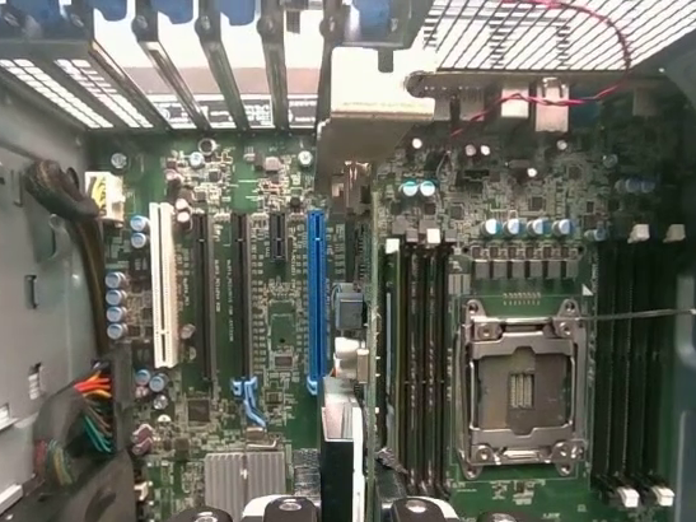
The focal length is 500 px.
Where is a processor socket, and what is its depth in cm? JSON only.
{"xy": [519, 382], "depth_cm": 28.4}
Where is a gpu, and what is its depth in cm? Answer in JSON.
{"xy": [342, 509], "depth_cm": 12.0}
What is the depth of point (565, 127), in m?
0.247
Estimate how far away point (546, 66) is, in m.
0.234
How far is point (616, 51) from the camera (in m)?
0.218
